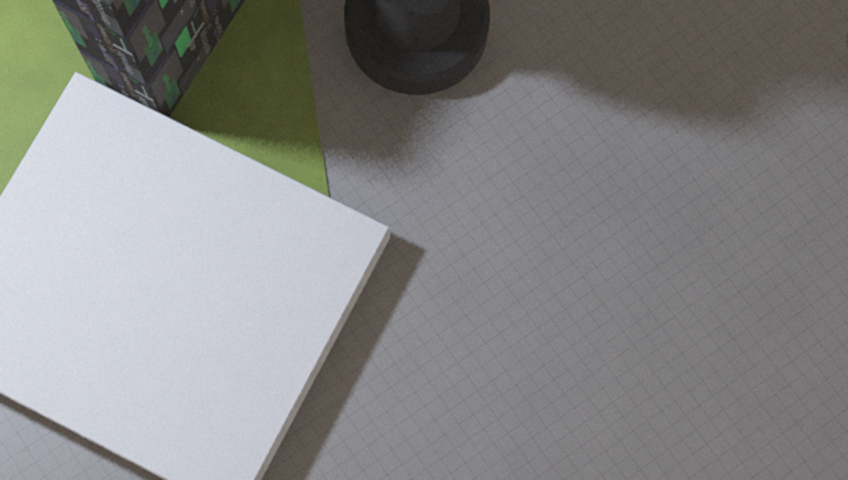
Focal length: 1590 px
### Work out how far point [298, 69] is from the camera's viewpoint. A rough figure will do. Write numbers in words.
forty-six inches

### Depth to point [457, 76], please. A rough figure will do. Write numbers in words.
forty-six inches

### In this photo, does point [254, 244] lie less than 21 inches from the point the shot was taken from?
no

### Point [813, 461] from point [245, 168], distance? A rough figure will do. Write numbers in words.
eighteen inches

